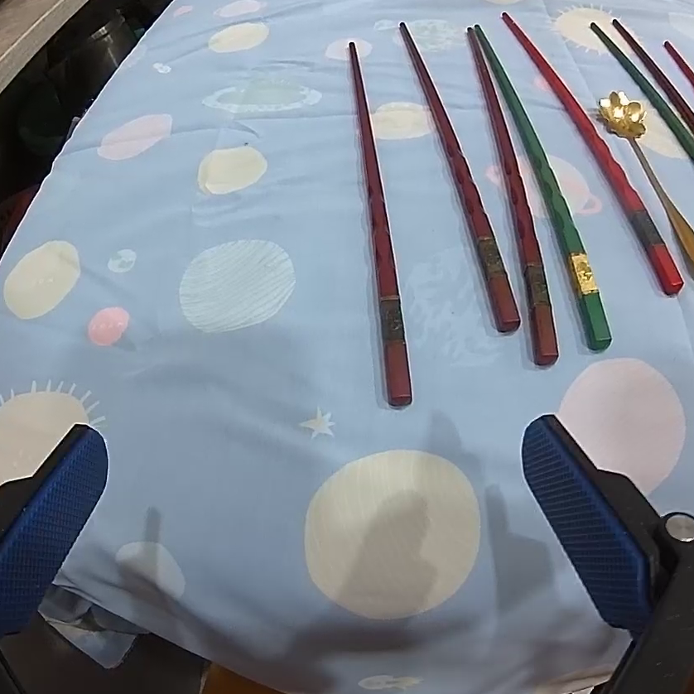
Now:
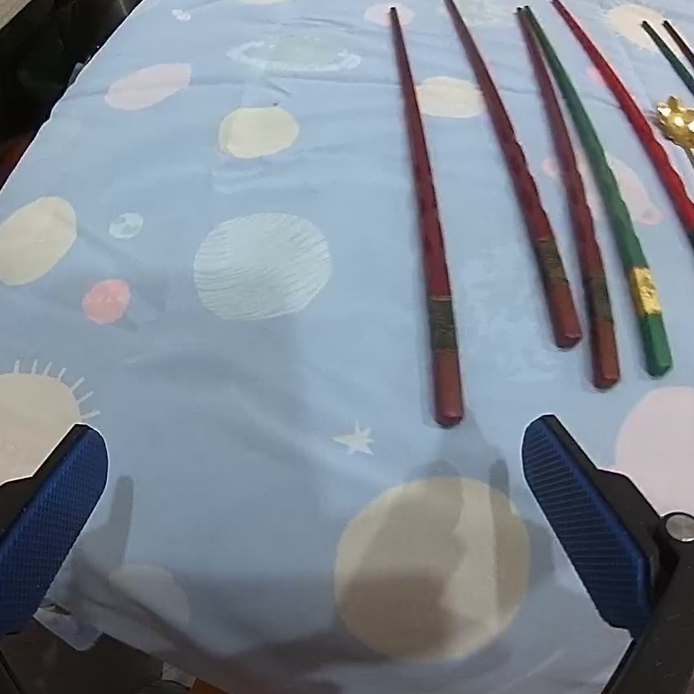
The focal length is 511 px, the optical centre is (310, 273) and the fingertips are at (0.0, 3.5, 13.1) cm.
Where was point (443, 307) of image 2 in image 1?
[392, 305]
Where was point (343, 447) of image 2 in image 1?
[308, 431]
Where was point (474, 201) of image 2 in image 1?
[422, 213]
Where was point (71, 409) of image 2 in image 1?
[80, 418]
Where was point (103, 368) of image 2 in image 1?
[107, 382]
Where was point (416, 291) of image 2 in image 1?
[370, 295]
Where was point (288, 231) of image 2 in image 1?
[258, 254]
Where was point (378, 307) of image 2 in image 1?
[337, 313]
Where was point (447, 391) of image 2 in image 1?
[396, 376]
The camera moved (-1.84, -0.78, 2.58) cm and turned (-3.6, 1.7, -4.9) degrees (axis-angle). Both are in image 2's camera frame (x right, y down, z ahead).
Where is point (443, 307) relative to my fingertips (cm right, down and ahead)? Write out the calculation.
In image 1: (392, 305)
Lens distortion: small
Without the rotation = (392, 305) rotated by (3.6, -1.7, 4.9) degrees = (375, 279)
Disparity in x = 375 - 443 = -68 px
Pixels from centre = 375 - 310 = 65 px
Depth = (focal length * move right - pixels from centre * move ahead) / disparity = (511 * (-1.84) - 65 * 2.58) / (-68) = (-940.24 - 167.7) / (-68) = -1107.94 / (-68) = 16.3 cm
Right of the camera ≈ 4.4 cm
Down from the camera ≈ 1.1 cm
Offset = (right, down, depth) - fingertips = (4.4, 1.1, 16.3) - (0.0, 3.5, 13.1) = (4.4, -2.4, 3.2) cm
Between the fingers? no
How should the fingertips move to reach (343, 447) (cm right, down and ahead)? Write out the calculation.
In image 1: (308, 431)
Lens distortion: small
Without the rotation = (308, 431) rotated by (3.6, -1.7, 4.9) degrees = (281, 395)
Disparity in x = 281 - 343 = -62 px
Pixels from centre = 281 - 310 = -29 px
Depth = (focal length * move right - pixels from centre * move ahead) / disparity = (511 * (-1.84) - (-29) * 2.58) / (-62) = (-940.24 - (-74.82)) / (-62) = -865.42 / (-62) = 14.0 cm
Right of the camera ≈ 0.9 cm
Down from the camera ≈ 5.0 cm
Offset = (right, down, depth) - fingertips = (0.9, 5.0, 14.0) - (0.0, 3.5, 13.1) = (0.9, 1.5, 0.9) cm
Between the fingers? maybe
